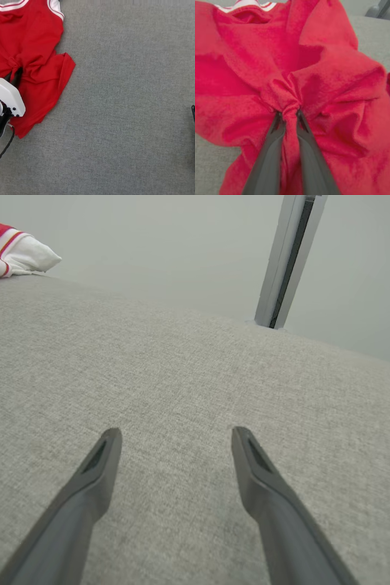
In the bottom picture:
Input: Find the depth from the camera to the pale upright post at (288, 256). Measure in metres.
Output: I'd say 0.555 m.
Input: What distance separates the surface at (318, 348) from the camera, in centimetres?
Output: About 24.4 cm from the camera.
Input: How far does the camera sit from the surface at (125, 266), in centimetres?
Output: 68.8 cm, roughly.
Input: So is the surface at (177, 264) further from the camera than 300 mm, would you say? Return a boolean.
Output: true
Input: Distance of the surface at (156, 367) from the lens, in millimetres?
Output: Roughly 180 mm.
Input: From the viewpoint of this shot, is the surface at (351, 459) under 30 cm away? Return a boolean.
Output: true
